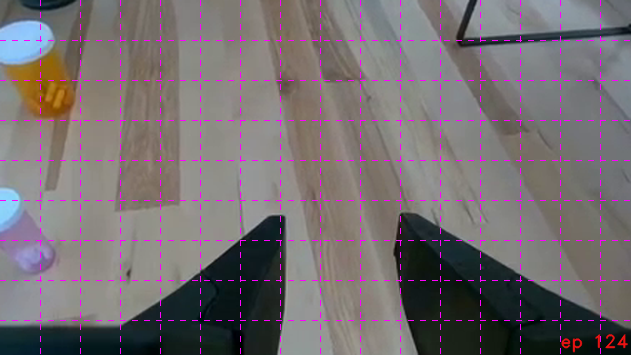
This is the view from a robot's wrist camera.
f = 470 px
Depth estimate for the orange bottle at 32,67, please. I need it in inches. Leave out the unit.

13.1

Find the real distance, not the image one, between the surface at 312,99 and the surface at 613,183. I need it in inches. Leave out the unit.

9.8

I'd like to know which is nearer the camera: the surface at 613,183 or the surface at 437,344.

surface at 437,344

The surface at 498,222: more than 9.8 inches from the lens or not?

yes

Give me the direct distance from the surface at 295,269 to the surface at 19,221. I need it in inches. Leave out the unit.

6.6

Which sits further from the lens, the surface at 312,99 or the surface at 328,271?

surface at 312,99

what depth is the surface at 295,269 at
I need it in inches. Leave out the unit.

12.1

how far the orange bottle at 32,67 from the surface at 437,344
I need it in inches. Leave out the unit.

14.1

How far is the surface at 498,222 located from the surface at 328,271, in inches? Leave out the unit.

5.2

